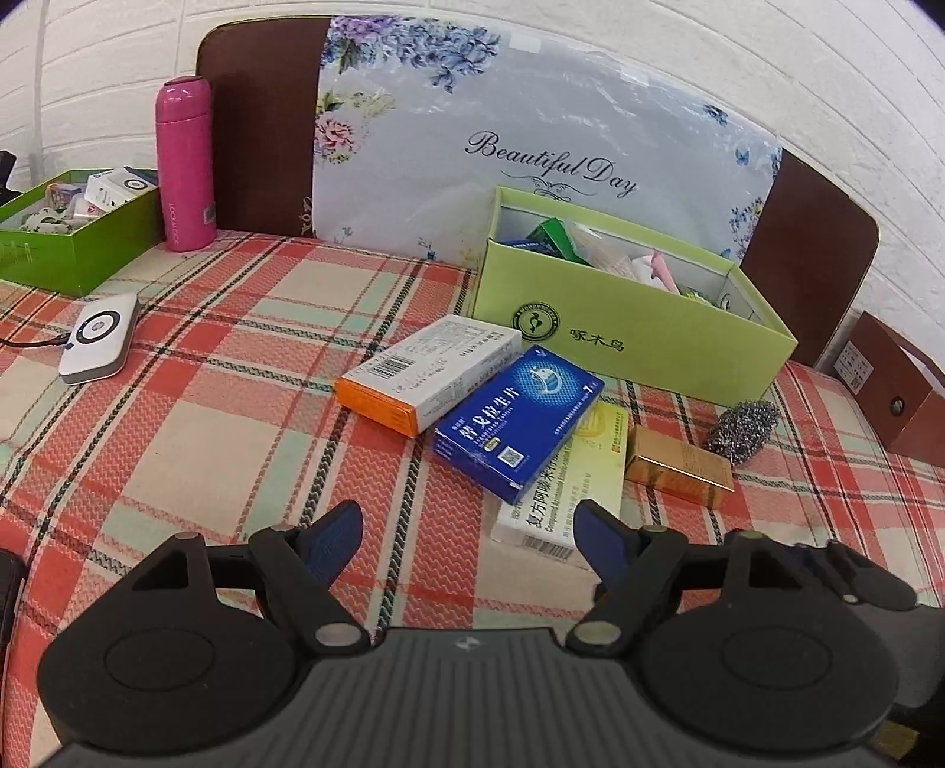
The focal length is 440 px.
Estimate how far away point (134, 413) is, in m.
0.226
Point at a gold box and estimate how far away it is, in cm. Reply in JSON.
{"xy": [661, 462], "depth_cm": 25.7}
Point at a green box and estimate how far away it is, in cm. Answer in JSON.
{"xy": [615, 326], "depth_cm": 31.4}
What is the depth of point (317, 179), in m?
0.401
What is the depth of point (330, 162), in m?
0.388
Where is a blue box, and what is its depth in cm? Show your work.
Pixel: (507, 430)
Edges: (480, 387), (559, 448)
Size in pixels = sqrt((559 - 480)^2 + (448 - 387)^2) = 100 px
Physical size ≈ 5.8 cm
Depth = focal length * physical size / size in pixels = 440 * 5.8 / 100 = 25.5 cm
